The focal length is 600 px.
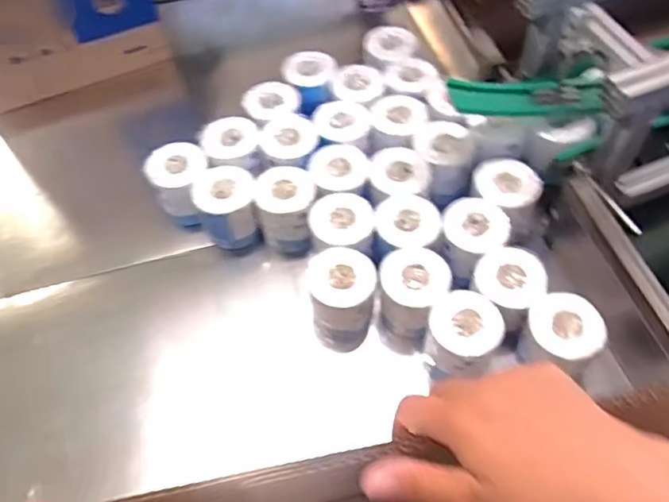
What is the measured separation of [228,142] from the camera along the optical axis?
3.398 feet

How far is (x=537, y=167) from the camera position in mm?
1014

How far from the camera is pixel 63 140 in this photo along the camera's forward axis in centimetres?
121.7

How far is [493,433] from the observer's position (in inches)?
11.71

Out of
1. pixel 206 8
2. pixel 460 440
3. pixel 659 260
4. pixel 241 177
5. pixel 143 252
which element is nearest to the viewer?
pixel 460 440

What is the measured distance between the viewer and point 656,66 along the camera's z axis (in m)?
0.79

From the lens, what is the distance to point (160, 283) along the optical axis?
3.659 feet

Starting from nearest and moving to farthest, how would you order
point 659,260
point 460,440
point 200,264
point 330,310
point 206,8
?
point 460,440 → point 330,310 → point 200,264 → point 206,8 → point 659,260

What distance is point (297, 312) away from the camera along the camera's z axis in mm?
1130

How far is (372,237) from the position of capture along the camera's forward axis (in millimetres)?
919

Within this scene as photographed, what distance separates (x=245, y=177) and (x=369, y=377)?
17.35 inches

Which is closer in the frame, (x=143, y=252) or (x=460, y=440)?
(x=460, y=440)

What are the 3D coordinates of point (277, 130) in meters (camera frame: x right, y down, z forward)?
(-0.099, -0.210, 1.050)

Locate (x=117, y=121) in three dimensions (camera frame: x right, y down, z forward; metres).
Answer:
(-0.464, -0.278, 1.289)

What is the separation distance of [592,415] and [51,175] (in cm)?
119.5

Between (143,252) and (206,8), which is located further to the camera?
(206,8)

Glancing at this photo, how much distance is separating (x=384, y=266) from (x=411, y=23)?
731 mm

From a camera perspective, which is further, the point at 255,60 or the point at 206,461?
the point at 255,60

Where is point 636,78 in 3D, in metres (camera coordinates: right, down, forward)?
(0.398, -0.228, 0.797)

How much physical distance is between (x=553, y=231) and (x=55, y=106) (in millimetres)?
974

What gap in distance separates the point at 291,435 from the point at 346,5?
1.12 meters

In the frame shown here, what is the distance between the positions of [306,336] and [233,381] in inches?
6.72

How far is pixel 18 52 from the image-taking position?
113.6cm
